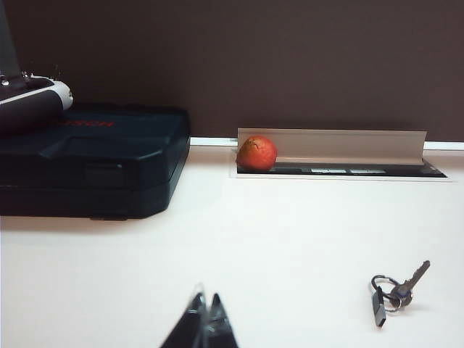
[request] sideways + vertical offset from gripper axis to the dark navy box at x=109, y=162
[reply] 15.4 cm to the left and 10.6 cm down
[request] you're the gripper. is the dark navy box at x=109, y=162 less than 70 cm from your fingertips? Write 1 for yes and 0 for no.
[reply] 1
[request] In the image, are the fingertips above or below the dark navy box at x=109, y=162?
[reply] below
